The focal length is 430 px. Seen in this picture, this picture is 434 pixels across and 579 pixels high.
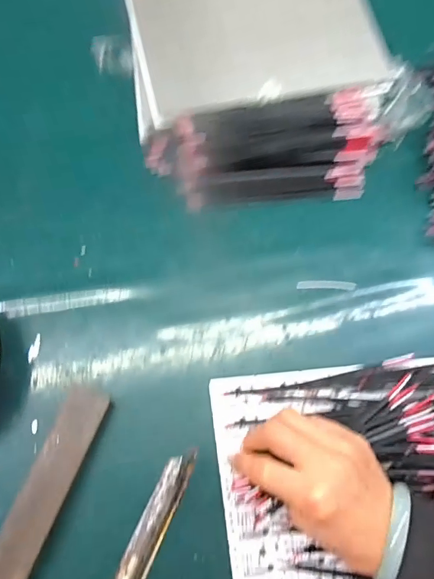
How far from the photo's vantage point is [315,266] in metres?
0.415

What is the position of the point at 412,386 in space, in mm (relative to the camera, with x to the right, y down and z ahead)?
(159, 82, 357)

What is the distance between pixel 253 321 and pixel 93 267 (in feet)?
0.516

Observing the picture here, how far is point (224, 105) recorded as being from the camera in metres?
0.422

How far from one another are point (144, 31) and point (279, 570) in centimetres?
51.1

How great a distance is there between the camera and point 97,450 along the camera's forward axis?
0.330m

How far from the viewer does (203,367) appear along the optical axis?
0.370 meters

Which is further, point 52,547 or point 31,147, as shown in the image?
point 31,147

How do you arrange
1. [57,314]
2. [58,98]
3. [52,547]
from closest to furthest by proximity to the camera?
[52,547]
[57,314]
[58,98]

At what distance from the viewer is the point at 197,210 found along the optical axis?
0.421 m

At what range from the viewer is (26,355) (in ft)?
1.188

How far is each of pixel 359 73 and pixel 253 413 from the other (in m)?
0.351

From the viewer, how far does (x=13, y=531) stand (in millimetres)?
301

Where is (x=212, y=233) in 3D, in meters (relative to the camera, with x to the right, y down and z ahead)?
(-0.006, -0.051, 0.416)

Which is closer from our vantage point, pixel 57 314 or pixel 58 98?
pixel 57 314

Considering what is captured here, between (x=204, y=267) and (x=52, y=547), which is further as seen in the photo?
(x=204, y=267)

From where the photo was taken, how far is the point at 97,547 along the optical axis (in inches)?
12.36

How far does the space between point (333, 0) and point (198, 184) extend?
25.0cm

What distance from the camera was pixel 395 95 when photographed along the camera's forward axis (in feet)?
1.582

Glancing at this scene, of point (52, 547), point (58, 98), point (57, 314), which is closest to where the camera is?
point (52, 547)

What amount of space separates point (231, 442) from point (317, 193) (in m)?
0.259

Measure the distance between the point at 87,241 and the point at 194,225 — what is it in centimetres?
10.3

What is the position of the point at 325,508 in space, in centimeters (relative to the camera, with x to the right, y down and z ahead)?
(6.6, 13.7, 25.6)
